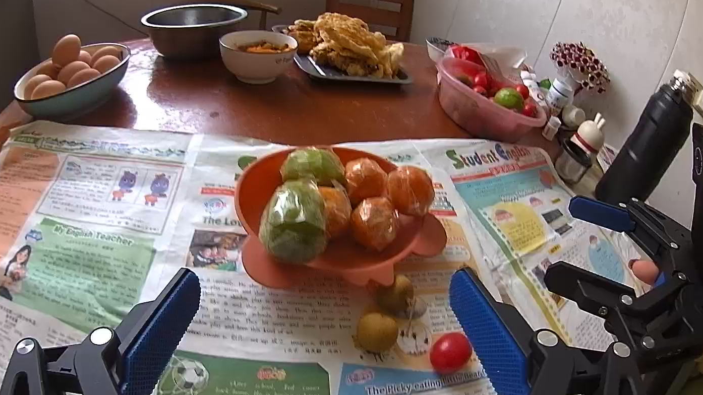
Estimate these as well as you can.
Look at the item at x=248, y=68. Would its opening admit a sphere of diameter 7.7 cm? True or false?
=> True
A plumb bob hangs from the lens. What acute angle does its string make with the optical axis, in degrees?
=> 47°
